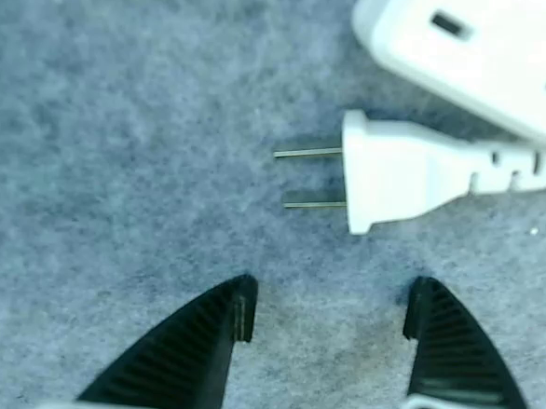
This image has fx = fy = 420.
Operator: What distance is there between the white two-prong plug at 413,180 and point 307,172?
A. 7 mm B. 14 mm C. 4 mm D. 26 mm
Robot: D
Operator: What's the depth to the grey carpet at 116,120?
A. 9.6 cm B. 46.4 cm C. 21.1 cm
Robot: A
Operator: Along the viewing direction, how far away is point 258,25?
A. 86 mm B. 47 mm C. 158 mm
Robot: A
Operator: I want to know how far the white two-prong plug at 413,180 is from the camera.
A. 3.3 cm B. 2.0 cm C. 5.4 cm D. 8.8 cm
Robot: D
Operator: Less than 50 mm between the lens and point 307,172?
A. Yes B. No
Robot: B
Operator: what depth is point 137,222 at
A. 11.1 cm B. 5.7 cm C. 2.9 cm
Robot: A
